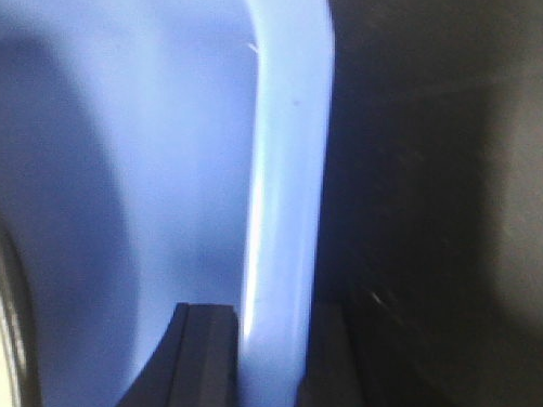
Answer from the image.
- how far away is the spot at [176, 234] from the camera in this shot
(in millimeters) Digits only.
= 159
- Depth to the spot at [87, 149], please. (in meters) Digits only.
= 0.161
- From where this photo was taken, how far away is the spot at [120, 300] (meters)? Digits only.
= 0.164
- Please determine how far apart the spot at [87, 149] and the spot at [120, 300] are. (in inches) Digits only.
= 1.8
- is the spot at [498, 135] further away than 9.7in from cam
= No.
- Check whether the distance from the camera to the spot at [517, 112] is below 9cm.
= No.
